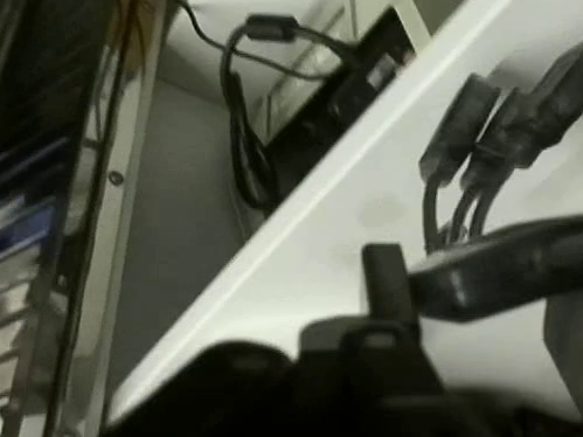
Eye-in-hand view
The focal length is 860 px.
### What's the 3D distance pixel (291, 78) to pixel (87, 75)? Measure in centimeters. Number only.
15.5

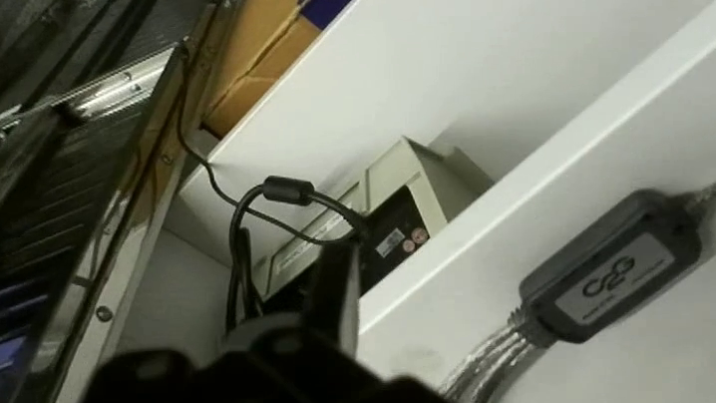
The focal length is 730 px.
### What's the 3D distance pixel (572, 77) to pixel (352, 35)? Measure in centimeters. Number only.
16.6

